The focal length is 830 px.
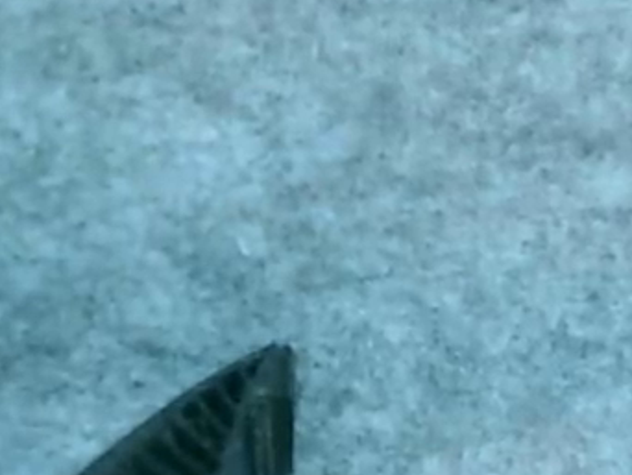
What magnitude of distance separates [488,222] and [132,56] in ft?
0.179

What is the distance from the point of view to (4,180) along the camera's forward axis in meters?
0.114

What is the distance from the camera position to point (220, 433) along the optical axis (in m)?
0.103

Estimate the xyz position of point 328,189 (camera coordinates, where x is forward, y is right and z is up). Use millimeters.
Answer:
(116, 2, 7)

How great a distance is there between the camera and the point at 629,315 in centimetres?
12.1

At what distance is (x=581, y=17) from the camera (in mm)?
116

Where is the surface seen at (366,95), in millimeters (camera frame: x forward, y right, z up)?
(115, 7, 20)

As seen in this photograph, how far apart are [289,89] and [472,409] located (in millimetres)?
53

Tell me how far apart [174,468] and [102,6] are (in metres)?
0.060

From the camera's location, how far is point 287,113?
0.115m

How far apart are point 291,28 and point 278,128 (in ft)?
0.045

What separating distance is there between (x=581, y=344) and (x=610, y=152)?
0.028 metres

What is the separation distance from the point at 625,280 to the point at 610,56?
0.032m

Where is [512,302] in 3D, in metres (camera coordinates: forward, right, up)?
(0.119, 0.028, -0.009)

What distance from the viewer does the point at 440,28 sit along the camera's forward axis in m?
0.115

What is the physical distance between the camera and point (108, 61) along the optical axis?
0.113 m

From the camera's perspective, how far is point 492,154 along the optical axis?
11.7 cm

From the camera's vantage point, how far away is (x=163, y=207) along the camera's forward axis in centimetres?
11.5
